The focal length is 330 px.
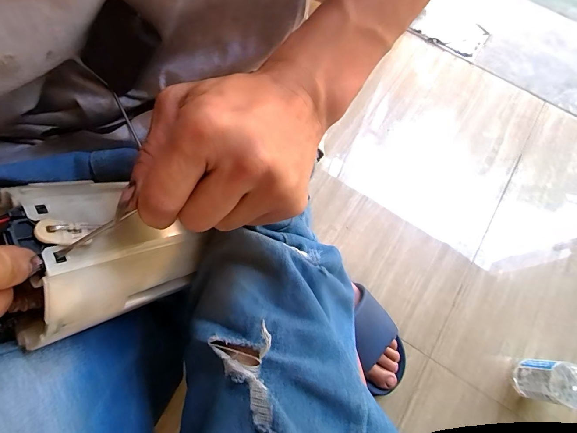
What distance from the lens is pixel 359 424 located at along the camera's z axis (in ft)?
0.65

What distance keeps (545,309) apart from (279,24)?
26.18 inches

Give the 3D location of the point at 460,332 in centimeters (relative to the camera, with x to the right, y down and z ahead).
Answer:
(30.2, 20.5, 58.8)

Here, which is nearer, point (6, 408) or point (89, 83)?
point (6, 408)

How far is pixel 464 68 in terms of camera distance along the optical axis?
0.79 m

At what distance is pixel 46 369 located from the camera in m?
0.21

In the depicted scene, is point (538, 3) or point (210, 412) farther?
point (538, 3)

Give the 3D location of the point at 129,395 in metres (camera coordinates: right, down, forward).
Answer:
(-0.127, 0.143, 0.263)

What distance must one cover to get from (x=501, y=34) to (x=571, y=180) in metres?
0.43

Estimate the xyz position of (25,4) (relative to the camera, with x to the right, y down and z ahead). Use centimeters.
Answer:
(-14.3, -11.5, 17.8)

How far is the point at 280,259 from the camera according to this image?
0.750 feet

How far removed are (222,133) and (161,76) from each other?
138 mm

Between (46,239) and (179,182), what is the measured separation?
0.09 metres

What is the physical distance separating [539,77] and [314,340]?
36.25 inches

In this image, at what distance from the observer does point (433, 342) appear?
0.58 meters

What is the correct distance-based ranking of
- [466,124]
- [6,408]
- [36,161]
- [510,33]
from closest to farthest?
[6,408], [36,161], [466,124], [510,33]

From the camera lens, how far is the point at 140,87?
0.26m

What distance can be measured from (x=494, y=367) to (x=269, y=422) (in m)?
0.56

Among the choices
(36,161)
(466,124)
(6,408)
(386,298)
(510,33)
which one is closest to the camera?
(6,408)

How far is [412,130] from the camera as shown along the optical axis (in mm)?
762

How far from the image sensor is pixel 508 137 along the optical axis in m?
0.73

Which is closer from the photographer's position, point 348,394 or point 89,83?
point 348,394

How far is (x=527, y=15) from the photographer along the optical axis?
0.88 m
